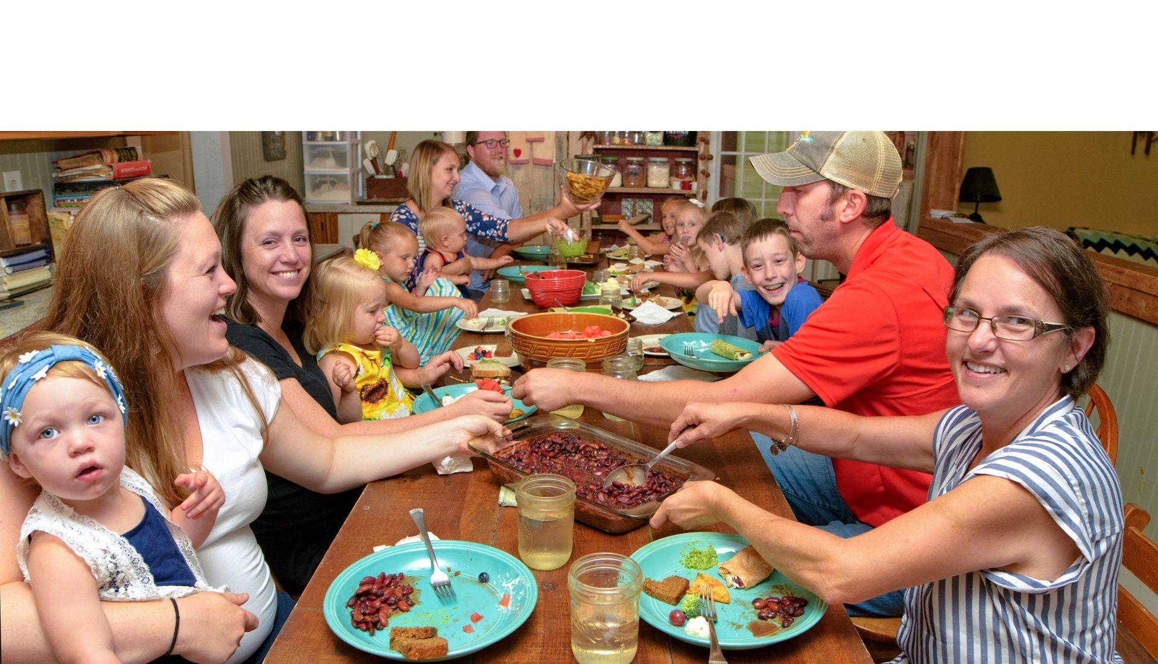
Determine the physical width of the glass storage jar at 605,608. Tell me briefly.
Roughly 0.07 meters.
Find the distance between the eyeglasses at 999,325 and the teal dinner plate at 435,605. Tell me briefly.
It comes to 0.74 meters.
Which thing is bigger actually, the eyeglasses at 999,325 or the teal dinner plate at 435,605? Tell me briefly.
The teal dinner plate, at its longest.
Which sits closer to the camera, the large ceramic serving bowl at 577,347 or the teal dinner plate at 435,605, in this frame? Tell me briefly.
Pretty sure it's the teal dinner plate.
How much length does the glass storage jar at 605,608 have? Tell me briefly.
Around 0.12 meters long.
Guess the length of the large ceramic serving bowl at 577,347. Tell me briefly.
around 0.22 meters
